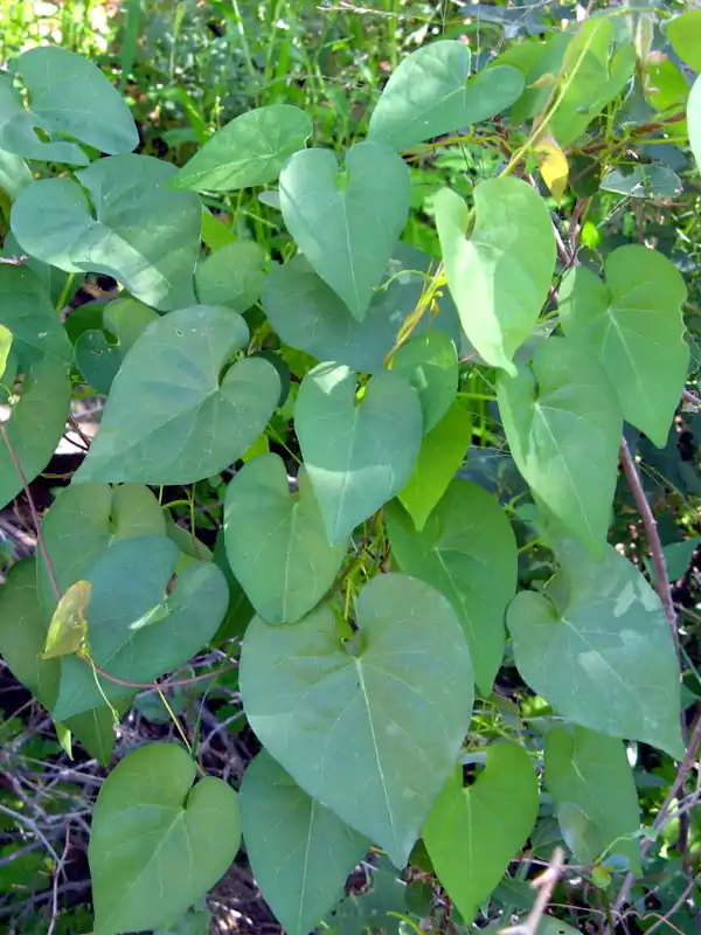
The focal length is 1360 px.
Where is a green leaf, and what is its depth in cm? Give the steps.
Position in the image: (365, 707)
Endpoints: (365, 586), (395, 864)
Span in pixels = √((395 − 365)² + (864 − 586)²) = 280 px
Physical span ≈ 10.7 cm
Distance = focal length × physical span / span in pixels = 1360 × 10.7 / 280 = 52.0 cm
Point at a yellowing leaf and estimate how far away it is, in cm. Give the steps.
Position in the image: (69, 622)
Endpoints: (54, 658), (84, 581)
Span in pixels = √((84 − 54)² + (658 − 581)²) = 83 px
Physical span ≈ 3.2 cm
Distance = focal length × physical span / span in pixels = 1360 × 3.2 / 83 = 52.4 cm
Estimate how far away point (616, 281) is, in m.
0.58
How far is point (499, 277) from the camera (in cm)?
49.3
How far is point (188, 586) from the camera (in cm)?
55.7
